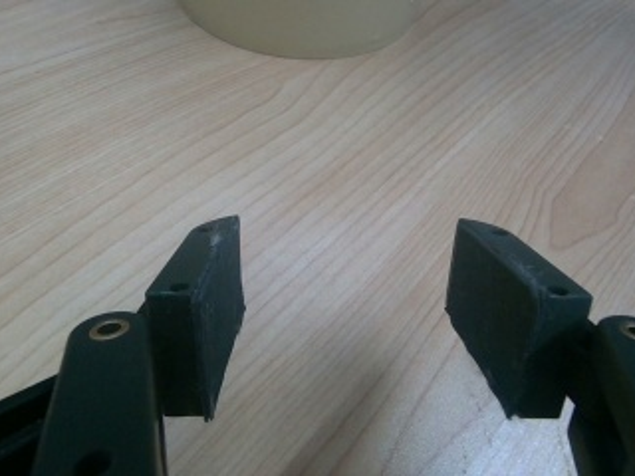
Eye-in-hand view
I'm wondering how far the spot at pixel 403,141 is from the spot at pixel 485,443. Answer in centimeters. Close to 11.6 centimetres.
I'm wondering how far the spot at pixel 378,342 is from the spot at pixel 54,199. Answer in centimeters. Close to 12.0 centimetres.
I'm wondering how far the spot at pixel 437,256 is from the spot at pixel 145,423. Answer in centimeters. Close to 11.8 centimetres.
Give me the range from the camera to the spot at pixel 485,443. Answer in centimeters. That's 11.7 centimetres.
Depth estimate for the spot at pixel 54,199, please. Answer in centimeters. About 14.7 centimetres.
